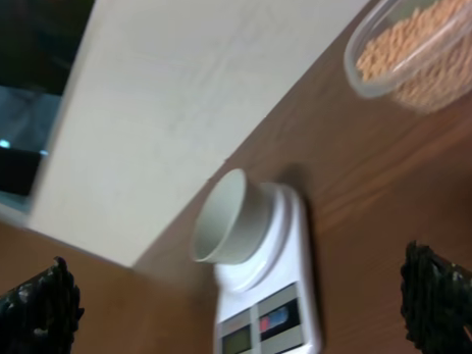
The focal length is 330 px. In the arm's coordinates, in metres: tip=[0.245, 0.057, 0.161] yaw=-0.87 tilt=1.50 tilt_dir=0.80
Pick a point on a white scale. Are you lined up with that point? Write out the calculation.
White scale: pixel (266, 319)
Where the gripper would land if it went straight down: below the picture
Offset right in the picture ≈ -0.163 m
Offset up in the picture ≈ 0.139 m
Picture right, in the arm's axes = (cos(yaw), sin(yaw)) = (cos(-0.87), sin(-0.87)) = (0.645, -0.764)
Picture up, in the arm's axes = (-sin(yaw), cos(yaw)) = (0.764, 0.645)
Move = offset right * picture right + offset up * picture up = -0.163 * (0.645, -0.764) + 0.139 * (0.764, 0.645) = (0.001, 0.214) m
Target = tip + move = (0.245, 0.057) + (0.001, 0.214) = (0.246, 0.271) m
Distance to move = sqrt(0.001^2 + 0.214^2) = 0.214 m
Lined up (within 0.02 m)? 0.214 >= 0.02, so no
